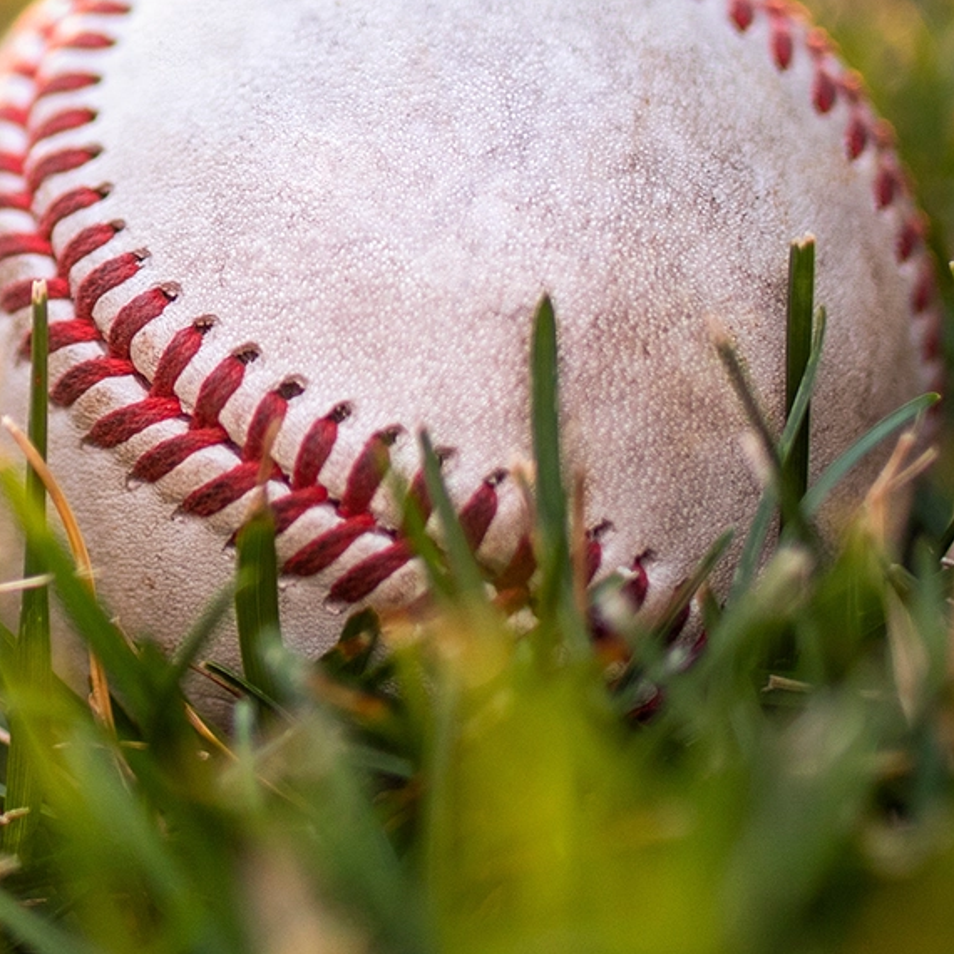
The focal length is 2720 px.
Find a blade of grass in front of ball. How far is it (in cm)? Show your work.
Pixel: (35, 593)
Opposite edges: (19, 846), (44, 283)
Apparent span = sqrt((44 - 19)^2 + (846 - 283)^2) = 564 px
Actual span ≈ 3.7 cm
Depth = focal length * actual span / apparent span = 2720 * 3.7 / 564 = 17.8 cm
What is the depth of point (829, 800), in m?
0.144
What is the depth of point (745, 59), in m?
0.202
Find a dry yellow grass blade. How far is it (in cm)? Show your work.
Pixel: (79, 563)
Opposite edges: (10, 419), (111, 728)
Apparent span = sqrt((111 - 10)^2 + (728 - 419)^2) = 325 px
Actual span ≈ 2.2 cm
Depth = focal length * actual span / apparent span = 2720 * 2.2 / 325 = 18.4 cm
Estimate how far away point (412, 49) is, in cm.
19.6
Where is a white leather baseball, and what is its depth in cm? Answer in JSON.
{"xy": [400, 226], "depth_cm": 18.8}
